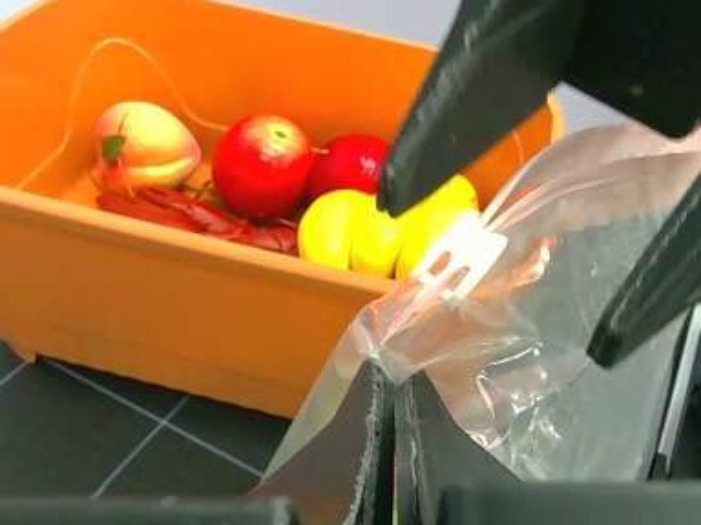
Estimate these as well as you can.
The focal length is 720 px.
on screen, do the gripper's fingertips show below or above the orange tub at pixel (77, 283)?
Below.
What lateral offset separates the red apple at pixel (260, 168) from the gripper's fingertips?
4 inches to the left.
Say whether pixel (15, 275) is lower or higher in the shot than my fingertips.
Higher.
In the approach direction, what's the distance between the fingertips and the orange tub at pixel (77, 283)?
7 inches.
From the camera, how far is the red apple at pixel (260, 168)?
21 inches.
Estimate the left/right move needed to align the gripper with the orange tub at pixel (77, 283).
7 inches to the left.
